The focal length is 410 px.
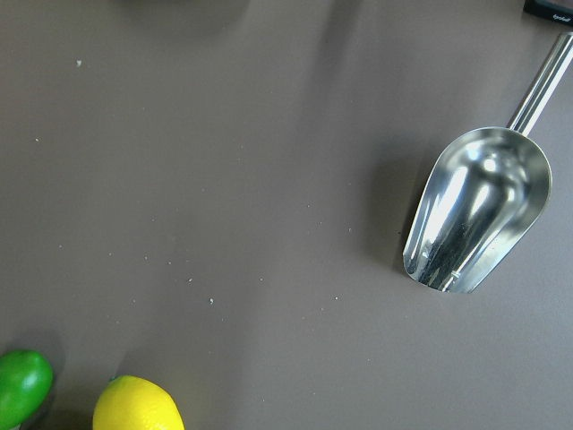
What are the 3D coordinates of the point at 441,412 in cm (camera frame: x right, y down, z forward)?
(14.0, 18.0, 37.4)

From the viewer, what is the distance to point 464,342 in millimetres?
378

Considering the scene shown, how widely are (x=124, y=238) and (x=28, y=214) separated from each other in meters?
0.093

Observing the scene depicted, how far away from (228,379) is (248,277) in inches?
3.69

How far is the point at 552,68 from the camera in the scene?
33.9 centimetres

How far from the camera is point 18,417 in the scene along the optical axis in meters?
0.335

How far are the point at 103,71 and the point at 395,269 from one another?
331mm

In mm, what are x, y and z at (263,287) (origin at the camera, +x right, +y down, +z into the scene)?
(-22, 67, 380)

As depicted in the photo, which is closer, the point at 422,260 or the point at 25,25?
the point at 422,260

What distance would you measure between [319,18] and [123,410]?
0.383 meters

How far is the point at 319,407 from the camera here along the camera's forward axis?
1.228 feet

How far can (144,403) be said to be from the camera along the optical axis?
12.99 inches

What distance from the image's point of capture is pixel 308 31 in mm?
395

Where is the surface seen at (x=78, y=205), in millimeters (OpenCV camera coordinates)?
(-194, -8, 385)

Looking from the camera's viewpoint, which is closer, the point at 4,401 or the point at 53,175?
the point at 4,401

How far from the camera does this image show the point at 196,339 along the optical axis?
14.87 inches

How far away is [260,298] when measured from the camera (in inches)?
14.95

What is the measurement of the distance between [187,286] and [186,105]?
169 mm

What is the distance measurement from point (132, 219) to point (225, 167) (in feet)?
0.323

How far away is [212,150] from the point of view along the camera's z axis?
1.272ft
